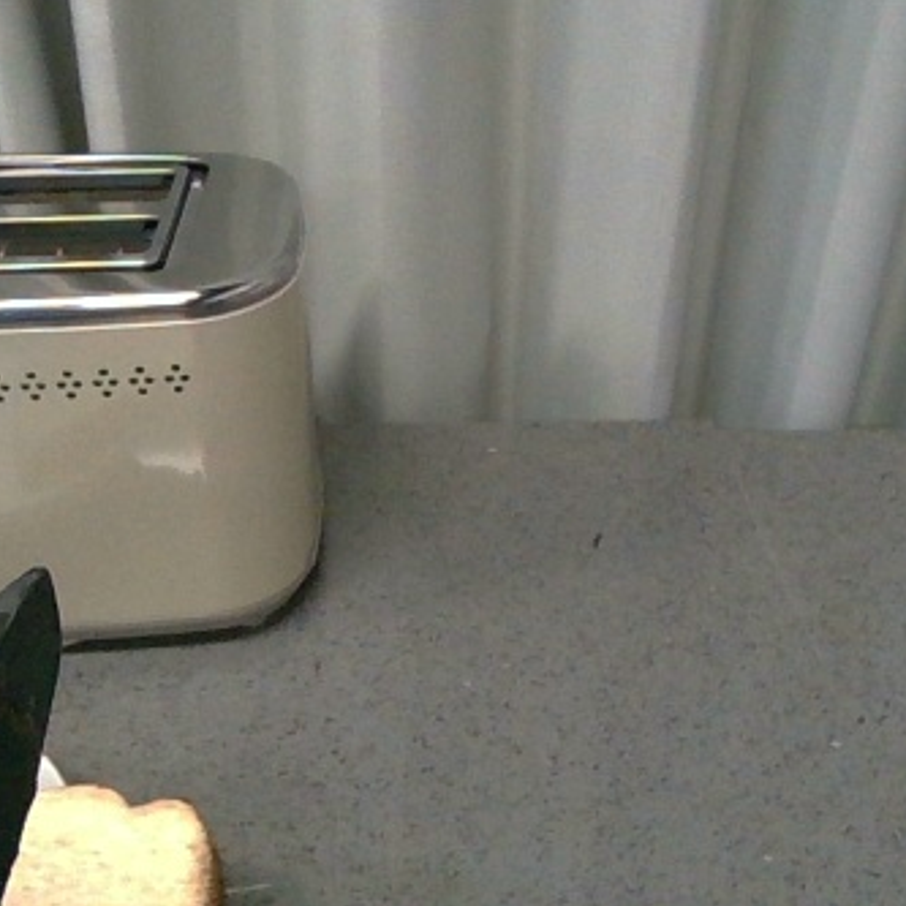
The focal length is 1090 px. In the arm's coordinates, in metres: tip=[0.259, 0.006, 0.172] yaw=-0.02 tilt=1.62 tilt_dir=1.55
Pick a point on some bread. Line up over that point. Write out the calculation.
Bread: at (107, 891)
Going straight down, the gripper lands: below the image
Error right in the image ≈ -0.099 m
Error up in the image ≈ 0.128 m
Image right, in the arm's axes = (cos(yaw), sin(yaw)) = (cos(-0.02), sin(-0.02)) = (1.000, -0.020)
Image up, in the arm's axes = (-sin(yaw), cos(yaw)) = (0.020, 1.000)
Move = error right × image right + error up × image up = -0.099 × (1.000, -0.020) + 0.128 × (0.020, 1.000) = (-0.096, 0.130) m
Target = tip + move = (0.259, 0.006) + (-0.096, 0.130) = (0.163, 0.136) m
Distance to move = √((-0.096)² + 0.130²) = 0.162 m
Lined up already (within 0.02 m)? 0.162 ≥ 0.02, so no
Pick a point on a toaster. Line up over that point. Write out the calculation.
Toaster: at (1, 398)
Going straight down, the gripper lands: below the image
Error right in the image ≈ -0.162 m
Error up in the image ≈ 0.277 m
Image right, in the arm's axes = (cos(yaw), sin(yaw)) = (cos(-0.02), sin(-0.02)) = (1.000, -0.020)
Image up, in the arm's axes = (-sin(yaw), cos(yaw)) = (0.020, 1.000)
Move = error right × image right + error up × image up = -0.162 × (1.000, -0.020) + 0.277 × (0.020, 1.000) = (-0.156, 0.280) m
Target = tip + move = (0.259, 0.006) + (-0.156, 0.280) = (0.103, 0.286) m
Distance to move = √((-0.156)² + 0.280²) = 0.321 m
Lined up already (within 0.02 m)? 0.321 ≥ 0.02, so no
